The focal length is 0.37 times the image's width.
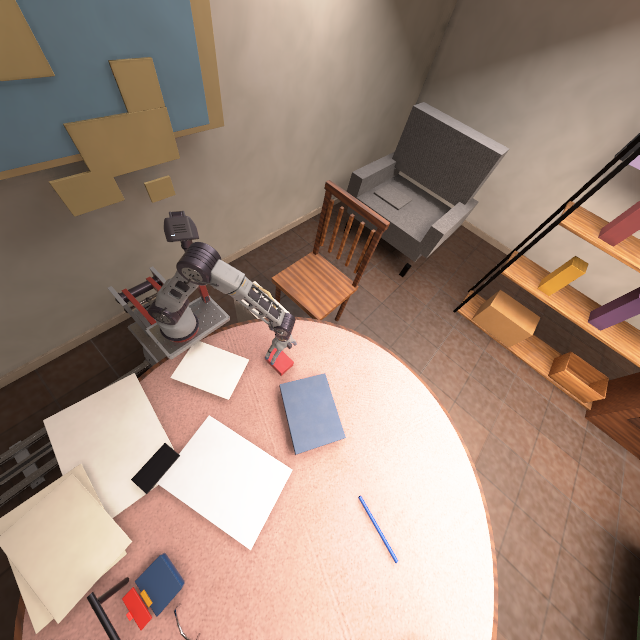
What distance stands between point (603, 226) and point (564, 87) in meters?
1.618

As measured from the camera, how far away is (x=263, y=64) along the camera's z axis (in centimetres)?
162.7

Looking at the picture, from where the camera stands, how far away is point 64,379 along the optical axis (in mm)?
1834

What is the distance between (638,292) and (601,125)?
1.745 m

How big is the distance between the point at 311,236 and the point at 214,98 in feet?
5.567

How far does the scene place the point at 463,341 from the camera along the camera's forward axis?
2651mm

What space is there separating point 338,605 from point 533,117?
4198mm

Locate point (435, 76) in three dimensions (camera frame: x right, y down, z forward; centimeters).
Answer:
(135.1, -284.9, 301.5)

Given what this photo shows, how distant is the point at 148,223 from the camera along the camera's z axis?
5.769ft

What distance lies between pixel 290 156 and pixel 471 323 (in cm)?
247.8

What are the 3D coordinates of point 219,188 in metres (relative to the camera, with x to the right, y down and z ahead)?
(-0.775, -1.014, 1.988)

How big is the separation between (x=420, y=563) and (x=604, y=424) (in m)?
2.541

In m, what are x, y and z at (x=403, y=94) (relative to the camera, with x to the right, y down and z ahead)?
(0.960, -2.592, 2.963)

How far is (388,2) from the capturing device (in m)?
2.003

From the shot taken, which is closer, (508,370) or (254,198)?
(254,198)

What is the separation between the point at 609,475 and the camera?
219.5 cm

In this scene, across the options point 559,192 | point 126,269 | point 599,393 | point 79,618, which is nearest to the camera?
point 79,618

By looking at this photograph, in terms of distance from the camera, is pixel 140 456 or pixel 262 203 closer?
pixel 140 456

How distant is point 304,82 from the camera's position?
1.924 meters

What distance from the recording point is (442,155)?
252.4 centimetres

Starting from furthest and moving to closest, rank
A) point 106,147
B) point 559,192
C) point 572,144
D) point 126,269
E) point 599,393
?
point 559,192 → point 572,144 → point 599,393 → point 126,269 → point 106,147

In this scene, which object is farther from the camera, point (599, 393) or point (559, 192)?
point (559, 192)

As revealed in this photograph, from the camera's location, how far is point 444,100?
10.118ft
